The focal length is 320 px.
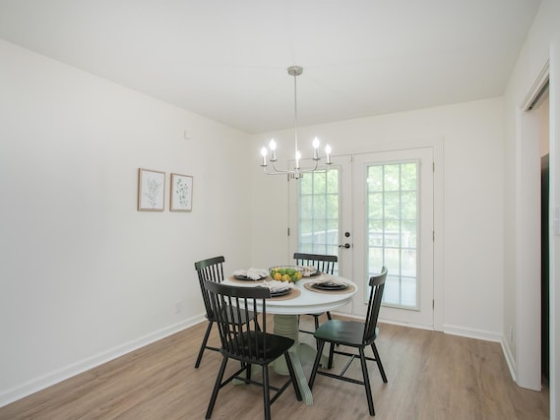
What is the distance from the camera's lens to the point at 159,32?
217 cm

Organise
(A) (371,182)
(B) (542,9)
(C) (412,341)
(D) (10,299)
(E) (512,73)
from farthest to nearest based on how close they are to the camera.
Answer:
(A) (371,182), (C) (412,341), (E) (512,73), (D) (10,299), (B) (542,9)

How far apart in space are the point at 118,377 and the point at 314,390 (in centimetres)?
158

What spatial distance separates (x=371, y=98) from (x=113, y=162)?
266cm

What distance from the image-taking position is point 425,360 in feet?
9.47

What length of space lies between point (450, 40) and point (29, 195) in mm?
3256

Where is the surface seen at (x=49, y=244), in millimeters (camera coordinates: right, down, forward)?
(-1789, 267, 2478)

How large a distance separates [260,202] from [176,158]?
1.56 meters

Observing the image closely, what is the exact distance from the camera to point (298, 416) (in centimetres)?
208

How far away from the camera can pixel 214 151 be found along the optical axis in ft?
13.7

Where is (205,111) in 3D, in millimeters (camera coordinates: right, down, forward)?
(-894, -1177, 3813)

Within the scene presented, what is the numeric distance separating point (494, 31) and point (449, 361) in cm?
266

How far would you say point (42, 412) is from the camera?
83.7 inches

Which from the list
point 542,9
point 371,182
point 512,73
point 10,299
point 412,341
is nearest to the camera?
point 542,9

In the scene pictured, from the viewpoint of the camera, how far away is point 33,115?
240cm

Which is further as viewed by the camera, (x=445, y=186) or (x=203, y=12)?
(x=445, y=186)

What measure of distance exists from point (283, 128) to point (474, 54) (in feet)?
8.37

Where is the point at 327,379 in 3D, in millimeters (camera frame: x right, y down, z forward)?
(378, 1353, 2554)

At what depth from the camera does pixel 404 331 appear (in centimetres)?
358

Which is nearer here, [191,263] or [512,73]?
[512,73]

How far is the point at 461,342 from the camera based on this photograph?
10.8ft

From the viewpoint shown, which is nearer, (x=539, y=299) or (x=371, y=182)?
(x=539, y=299)

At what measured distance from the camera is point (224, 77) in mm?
2862
